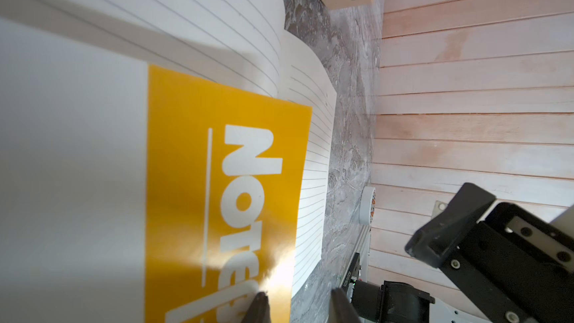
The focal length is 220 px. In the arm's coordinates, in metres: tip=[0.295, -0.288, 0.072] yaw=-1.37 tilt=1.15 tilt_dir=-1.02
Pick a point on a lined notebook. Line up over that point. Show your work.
Lined notebook: at (198, 21)
Where the gripper would land: (209, 267)
Offset right in the picture ~ -0.004 m
Offset up in the picture ~ 0.110 m
Picture right, in the arm's axes = (cos(yaw), sin(yaw)) = (cos(-1.37), sin(-1.37)) = (0.199, -0.980)
Picture up, in the arm's axes = (-sin(yaw), cos(yaw)) = (0.980, 0.199)
Move = offset right * picture right + offset up * picture up = -0.004 * (0.199, -0.980) + 0.110 * (0.980, 0.199) = (0.107, 0.026) m
Target = tip + move = (0.295, -0.288) + (0.107, 0.026) = (0.402, -0.262) m
Distance to move = sqrt(0.107**2 + 0.026**2) = 0.110 m
Lined up before moving (within 0.02 m)? 0.110 >= 0.02, so no
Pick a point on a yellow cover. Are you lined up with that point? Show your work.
Yellow cover: at (227, 137)
Where the gripper would land: (209, 267)
Offset right in the picture ~ -0.027 m (measured parallel to the ground, though from here the point appears right of the landing spot)
Offset up in the picture ~ 0.064 m
Picture right, in the arm's axes = (cos(yaw), sin(yaw)) = (cos(-1.37), sin(-1.37)) = (0.199, -0.980)
Picture up, in the arm's axes = (-sin(yaw), cos(yaw)) = (0.980, 0.199)
Move = offset right * picture right + offset up * picture up = -0.027 * (0.199, -0.980) + 0.064 * (0.980, 0.199) = (0.057, 0.039) m
Target = tip + move = (0.295, -0.288) + (0.057, 0.039) = (0.352, -0.249) m
Distance to move = sqrt(0.057**2 + 0.039**2) = 0.069 m
Lined up (within 0.02 m)? 0.069 >= 0.02, so no
